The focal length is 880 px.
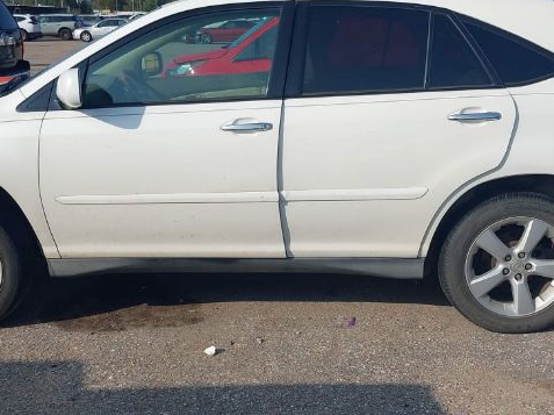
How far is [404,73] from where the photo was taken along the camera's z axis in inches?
181

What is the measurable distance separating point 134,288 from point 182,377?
4.54 ft

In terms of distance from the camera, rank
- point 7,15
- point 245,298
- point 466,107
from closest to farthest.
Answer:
point 466,107
point 245,298
point 7,15

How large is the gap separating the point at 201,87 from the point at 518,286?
196cm

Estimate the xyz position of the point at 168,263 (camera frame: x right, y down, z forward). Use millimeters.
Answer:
(-584, 301, 4735)

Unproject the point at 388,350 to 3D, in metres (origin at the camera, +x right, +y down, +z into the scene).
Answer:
(0.57, 0.74, 4.53)

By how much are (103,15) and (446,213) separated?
2270 inches

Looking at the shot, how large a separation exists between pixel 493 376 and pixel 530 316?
0.59 meters

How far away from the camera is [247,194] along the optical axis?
4.53 meters

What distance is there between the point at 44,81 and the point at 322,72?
1462 mm

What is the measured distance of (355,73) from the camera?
4.59 m

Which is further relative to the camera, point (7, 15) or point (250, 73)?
point (7, 15)

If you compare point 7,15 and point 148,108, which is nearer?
point 148,108

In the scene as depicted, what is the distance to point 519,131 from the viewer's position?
4.50 meters

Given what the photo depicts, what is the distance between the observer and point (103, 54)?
4.59 meters

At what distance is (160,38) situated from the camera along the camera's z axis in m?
4.69

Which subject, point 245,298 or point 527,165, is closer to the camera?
point 527,165

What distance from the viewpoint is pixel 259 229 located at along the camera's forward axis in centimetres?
461

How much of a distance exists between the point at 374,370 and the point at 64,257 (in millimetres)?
1768

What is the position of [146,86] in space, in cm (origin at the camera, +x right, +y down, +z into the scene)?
(-68, -63, 460)

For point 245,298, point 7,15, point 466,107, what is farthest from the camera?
point 7,15

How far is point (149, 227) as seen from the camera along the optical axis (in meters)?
4.62

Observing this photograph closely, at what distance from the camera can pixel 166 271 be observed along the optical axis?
15.6 ft
